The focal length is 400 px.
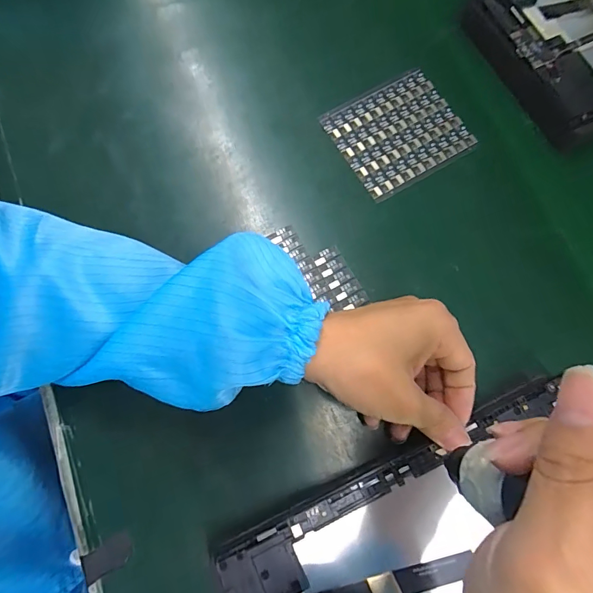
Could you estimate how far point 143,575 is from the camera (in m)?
0.247

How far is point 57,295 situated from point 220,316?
0.299 feet

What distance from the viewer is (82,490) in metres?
0.260

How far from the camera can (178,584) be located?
24.4 cm

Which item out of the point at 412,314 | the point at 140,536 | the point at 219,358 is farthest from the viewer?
the point at 140,536

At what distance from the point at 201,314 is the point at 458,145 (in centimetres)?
24.9

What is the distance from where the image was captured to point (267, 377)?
201 millimetres

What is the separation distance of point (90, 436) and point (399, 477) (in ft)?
0.654

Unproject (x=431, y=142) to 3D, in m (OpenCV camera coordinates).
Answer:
(0.108, -0.123, 0.320)

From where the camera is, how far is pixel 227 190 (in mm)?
311

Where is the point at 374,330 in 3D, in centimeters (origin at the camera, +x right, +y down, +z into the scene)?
(4.2, 1.8, 21.5)

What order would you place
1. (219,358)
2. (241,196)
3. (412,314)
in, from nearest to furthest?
(219,358), (412,314), (241,196)

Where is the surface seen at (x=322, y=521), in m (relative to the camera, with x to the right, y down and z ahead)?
(0.015, 0.129, 0.231)

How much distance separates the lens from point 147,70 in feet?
1.088

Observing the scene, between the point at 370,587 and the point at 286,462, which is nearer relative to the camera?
the point at 370,587

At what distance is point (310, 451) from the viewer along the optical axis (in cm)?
26.4

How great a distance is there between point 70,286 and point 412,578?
246 mm

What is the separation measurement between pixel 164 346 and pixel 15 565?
163 millimetres

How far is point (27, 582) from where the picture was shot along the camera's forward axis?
232mm

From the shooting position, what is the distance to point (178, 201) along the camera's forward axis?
1.013ft

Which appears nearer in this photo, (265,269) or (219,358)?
(219,358)

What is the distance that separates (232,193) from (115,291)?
13.0 cm

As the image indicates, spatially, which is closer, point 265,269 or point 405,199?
point 265,269
